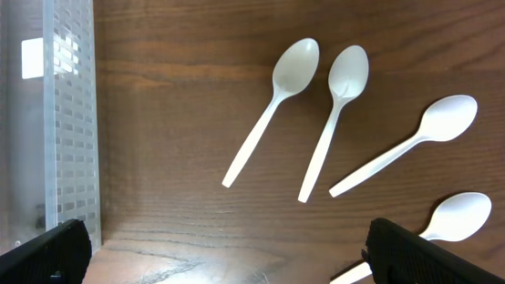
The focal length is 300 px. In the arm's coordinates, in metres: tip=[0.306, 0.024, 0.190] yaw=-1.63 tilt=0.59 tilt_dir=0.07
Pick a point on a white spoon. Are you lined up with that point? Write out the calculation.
White spoon: at (460, 214)
Going straight down, the gripper lands at: (239, 202)
Offset right in the picture ≈ 0.205 m
Offset up in the picture ≈ -0.008 m
Picture right, in the arm's axes = (cos(yaw), sin(yaw)) = (cos(-1.63), sin(-1.63)) = (-0.059, -0.998)
Picture up, in the arm's axes = (-sin(yaw), cos(yaw)) = (0.998, -0.059)
Move = offset right × picture right + offset up × picture up = 0.205 × (-0.059, -0.998) + (-0.008) × (0.998, -0.059) = (-0.020, -0.204) m
Target = tip + move = (0.306, 0.024) + (-0.020, -0.204) = (0.286, -0.180) m
Length of the move = √((-0.020)² + (-0.204)²) = 0.205 m
Lined up (within 0.02 m)? 0.205 ≥ 0.02, so no
